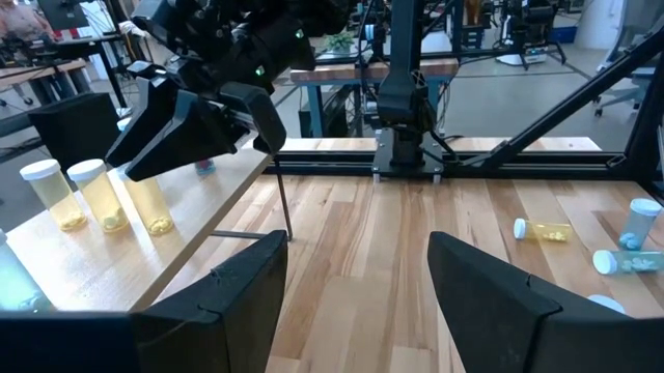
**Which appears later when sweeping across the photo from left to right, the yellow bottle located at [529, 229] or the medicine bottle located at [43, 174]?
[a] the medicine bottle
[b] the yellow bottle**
b

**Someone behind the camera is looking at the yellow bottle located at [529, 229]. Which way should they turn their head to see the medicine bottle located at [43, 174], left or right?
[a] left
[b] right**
a

